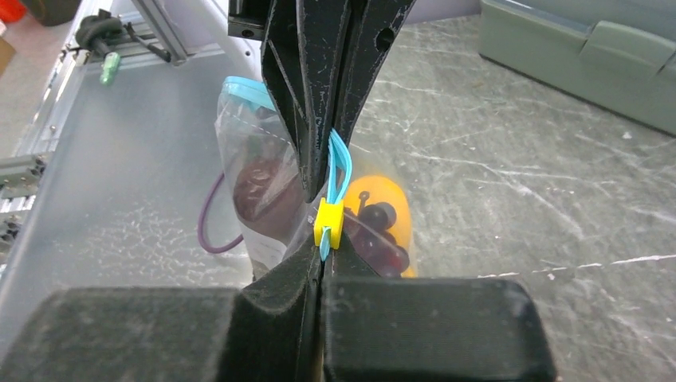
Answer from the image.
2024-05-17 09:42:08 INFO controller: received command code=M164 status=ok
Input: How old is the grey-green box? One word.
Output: Unknown; a photo can't show its age.
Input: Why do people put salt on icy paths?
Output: Salt lowers the freezing point of water, which helps the ice melt.
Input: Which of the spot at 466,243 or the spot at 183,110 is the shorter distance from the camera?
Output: spot at 466,243
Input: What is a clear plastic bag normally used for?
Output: Storing or carrying small items
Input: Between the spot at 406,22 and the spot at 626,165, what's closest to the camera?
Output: spot at 626,165
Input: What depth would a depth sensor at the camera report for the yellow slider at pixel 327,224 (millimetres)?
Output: 122
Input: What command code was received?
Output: Command code M164
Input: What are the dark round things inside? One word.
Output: Bag
